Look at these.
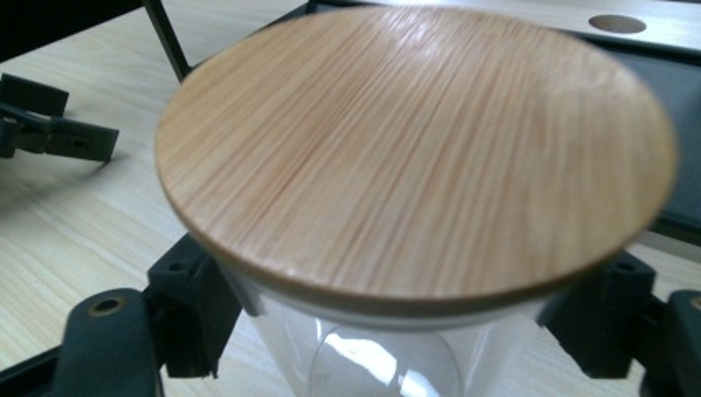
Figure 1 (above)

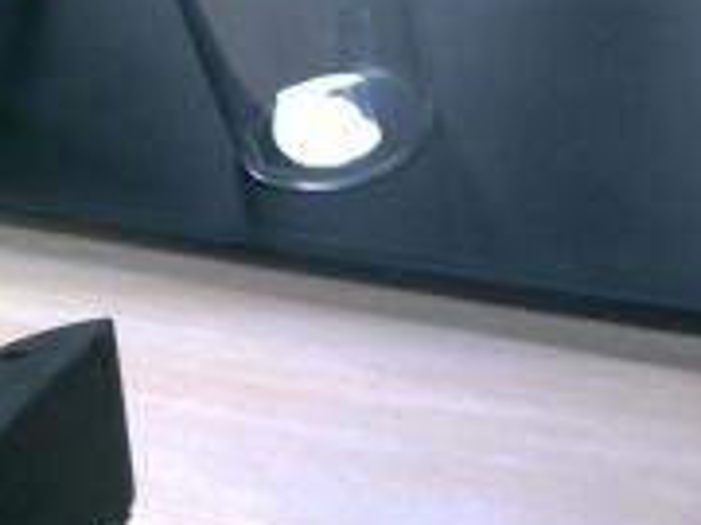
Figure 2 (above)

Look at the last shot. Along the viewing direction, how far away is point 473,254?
approximately 21.8 cm
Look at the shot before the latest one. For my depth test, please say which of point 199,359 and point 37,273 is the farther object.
point 37,273
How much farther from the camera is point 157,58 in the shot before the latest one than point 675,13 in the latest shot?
8.8 cm
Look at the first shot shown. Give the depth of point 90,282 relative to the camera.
approximately 18.0 cm
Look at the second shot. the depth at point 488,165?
approximately 24.1 cm
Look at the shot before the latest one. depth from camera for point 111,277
approximately 18.2 cm
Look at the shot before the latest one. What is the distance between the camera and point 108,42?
approximately 40.4 cm
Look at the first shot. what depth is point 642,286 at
approximately 6.4 cm
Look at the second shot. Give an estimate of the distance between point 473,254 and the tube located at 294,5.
approximately 7.5 cm
